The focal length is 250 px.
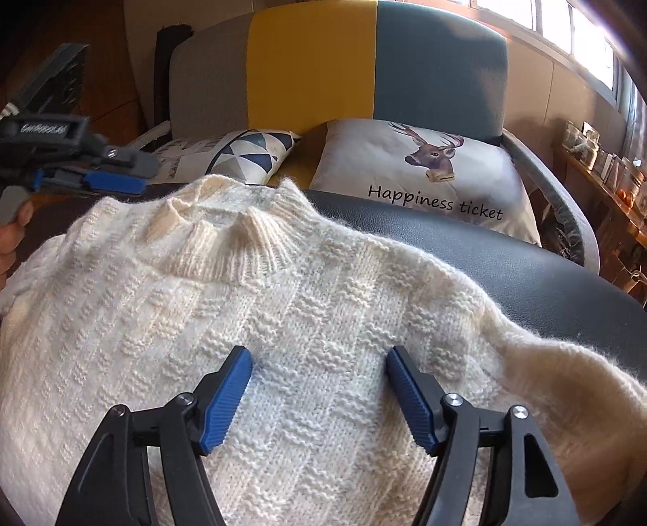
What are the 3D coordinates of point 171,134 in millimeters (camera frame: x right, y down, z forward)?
(-579, -580, 730)

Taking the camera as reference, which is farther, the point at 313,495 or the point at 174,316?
the point at 174,316

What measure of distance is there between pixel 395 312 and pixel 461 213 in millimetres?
408

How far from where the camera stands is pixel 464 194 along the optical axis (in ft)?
1.336

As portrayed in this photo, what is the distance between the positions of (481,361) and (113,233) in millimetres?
314

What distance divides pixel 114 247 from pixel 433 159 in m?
0.540

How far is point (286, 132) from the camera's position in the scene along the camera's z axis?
628 millimetres

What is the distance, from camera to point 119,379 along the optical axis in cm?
10.1

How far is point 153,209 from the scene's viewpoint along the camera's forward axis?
0.194m

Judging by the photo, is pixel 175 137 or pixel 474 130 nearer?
pixel 474 130

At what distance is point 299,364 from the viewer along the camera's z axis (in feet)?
0.369

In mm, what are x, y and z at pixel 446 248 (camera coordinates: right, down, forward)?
(103, -27, 180)

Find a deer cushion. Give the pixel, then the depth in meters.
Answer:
(425, 170), 0.425 meters

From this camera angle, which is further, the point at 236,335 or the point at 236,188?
the point at 236,188

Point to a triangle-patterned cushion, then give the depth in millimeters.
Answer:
[251, 155], 523 millimeters

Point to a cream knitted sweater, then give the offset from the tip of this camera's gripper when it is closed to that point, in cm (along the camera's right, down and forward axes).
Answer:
(316, 307), offset (-0.2, -2.3, 0.2)

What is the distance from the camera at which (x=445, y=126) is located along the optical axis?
510 mm

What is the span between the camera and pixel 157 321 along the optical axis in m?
0.127

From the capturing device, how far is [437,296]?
124 mm

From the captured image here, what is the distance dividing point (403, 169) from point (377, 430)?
0.468 meters
